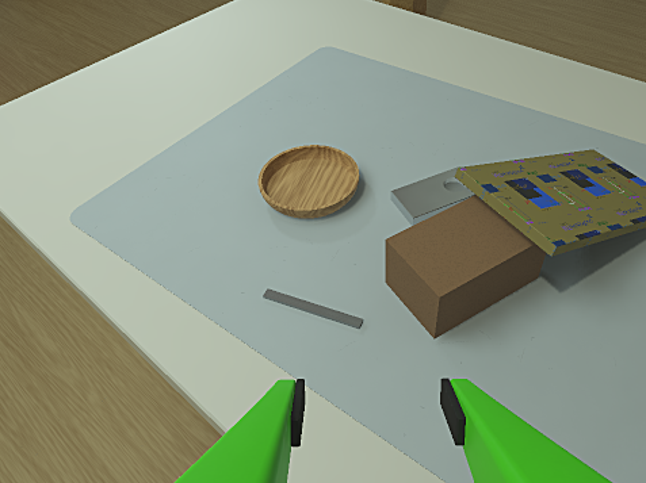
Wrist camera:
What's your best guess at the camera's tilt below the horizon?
47°
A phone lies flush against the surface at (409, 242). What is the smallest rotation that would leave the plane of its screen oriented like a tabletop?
0°
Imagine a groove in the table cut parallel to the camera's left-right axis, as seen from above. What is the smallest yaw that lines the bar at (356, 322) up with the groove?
25°
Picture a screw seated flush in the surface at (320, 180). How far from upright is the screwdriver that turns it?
0°
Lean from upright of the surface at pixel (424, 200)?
90°
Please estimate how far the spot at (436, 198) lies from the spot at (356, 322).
0.16 meters
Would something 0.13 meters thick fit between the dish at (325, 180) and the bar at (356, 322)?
nope
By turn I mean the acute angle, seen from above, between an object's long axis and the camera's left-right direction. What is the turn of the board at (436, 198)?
23°
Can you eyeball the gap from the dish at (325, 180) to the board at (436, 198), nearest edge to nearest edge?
0.03 meters
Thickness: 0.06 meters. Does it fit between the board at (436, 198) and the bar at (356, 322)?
yep
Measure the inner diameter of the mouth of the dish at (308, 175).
0.09 meters
